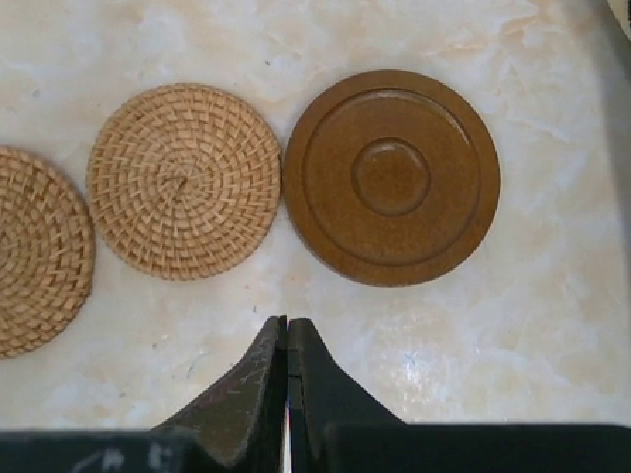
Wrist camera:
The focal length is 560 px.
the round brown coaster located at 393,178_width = 4.3in
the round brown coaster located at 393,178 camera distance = 11.0in
